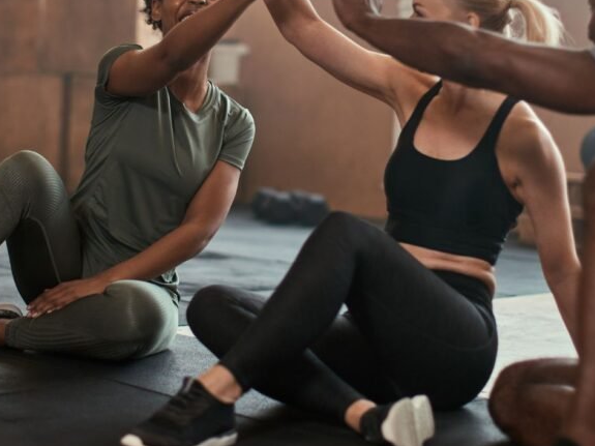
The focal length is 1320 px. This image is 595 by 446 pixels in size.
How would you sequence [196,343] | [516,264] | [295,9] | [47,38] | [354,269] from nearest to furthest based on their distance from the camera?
[354,269] → [295,9] → [196,343] → [516,264] → [47,38]

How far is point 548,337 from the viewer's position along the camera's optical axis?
3.99 m

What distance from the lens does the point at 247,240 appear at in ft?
22.4

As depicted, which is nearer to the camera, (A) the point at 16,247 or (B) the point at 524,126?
(B) the point at 524,126

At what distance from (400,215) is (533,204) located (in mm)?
272

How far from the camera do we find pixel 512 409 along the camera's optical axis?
2.44 metres

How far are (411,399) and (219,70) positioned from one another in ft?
21.9

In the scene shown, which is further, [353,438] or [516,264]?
[516,264]

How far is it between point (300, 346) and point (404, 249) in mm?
264

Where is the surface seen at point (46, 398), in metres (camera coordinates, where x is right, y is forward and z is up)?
(-0.52, 2.74, -0.37)

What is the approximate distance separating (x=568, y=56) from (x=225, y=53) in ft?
22.9

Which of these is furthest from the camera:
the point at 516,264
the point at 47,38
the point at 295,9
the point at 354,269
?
the point at 47,38

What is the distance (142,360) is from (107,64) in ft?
2.39

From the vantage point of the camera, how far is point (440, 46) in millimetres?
2119

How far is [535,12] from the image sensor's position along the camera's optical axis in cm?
258

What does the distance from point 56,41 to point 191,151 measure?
6.37 m

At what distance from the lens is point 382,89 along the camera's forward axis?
2.85 m

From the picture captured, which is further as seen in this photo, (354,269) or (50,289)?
(50,289)

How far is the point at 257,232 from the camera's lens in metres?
7.33

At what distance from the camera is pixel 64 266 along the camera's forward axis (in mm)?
3199

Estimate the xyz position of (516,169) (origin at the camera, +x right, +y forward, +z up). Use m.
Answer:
(0.42, 2.55, 0.10)

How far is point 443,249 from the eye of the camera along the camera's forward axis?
103 inches

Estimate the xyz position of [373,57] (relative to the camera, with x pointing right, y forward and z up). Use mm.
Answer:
(162, 2841, 355)
